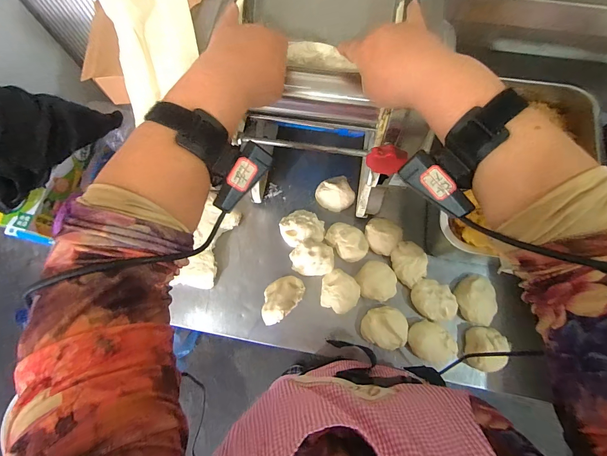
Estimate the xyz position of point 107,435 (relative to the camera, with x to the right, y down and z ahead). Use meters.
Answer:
(-0.111, 0.117, 0.175)

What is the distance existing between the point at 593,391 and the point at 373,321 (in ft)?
1.251

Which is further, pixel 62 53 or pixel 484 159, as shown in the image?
pixel 62 53

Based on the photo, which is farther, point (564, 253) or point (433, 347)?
point (433, 347)

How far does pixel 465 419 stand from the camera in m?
0.272

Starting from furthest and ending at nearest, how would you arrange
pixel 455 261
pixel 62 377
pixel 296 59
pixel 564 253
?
pixel 455 261 → pixel 296 59 → pixel 564 253 → pixel 62 377

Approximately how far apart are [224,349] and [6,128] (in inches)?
40.89

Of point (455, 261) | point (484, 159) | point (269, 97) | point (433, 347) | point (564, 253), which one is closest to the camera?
point (564, 253)

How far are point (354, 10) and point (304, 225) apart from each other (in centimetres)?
35.9

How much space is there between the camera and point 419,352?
553mm

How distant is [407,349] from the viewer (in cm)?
57.3

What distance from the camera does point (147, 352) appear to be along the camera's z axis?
215 millimetres

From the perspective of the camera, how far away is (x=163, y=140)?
24.1cm

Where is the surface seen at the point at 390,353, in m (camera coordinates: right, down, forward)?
(0.162, 0.236, 0.580)

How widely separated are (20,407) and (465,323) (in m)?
0.625

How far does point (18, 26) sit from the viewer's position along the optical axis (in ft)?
3.065

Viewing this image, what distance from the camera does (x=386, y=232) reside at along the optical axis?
23.55 inches

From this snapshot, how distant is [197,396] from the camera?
1237 mm

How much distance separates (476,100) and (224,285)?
53.4 cm

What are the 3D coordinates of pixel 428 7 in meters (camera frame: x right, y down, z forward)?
(0.144, -0.254, 0.357)

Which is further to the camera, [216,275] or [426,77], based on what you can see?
[216,275]

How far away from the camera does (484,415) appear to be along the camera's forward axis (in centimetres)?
27.7

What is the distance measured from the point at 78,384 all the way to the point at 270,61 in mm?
298
